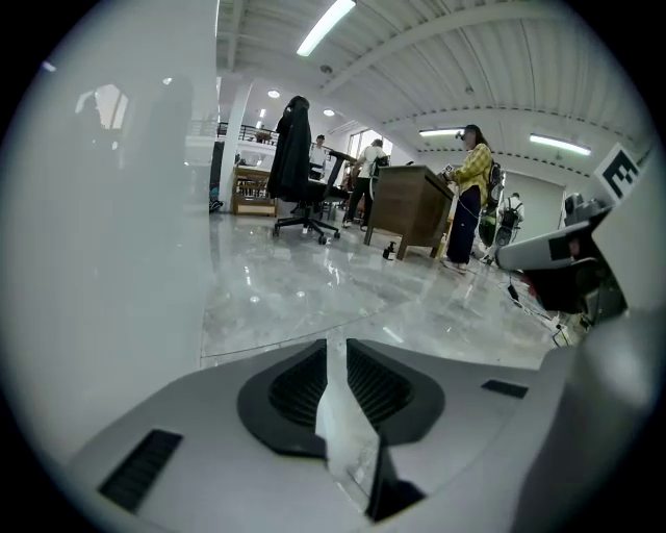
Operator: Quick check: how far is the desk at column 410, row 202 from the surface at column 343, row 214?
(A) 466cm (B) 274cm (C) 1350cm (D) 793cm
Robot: (B) 274cm
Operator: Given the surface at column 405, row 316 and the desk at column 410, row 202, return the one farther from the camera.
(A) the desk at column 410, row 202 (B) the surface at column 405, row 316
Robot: (A) the desk at column 410, row 202
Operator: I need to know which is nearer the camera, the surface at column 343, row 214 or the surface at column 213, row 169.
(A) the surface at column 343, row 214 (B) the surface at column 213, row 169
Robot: (B) the surface at column 213, row 169
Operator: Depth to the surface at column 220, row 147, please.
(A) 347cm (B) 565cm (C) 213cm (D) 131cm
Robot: (C) 213cm
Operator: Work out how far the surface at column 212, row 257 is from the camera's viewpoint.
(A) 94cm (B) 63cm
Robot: (B) 63cm
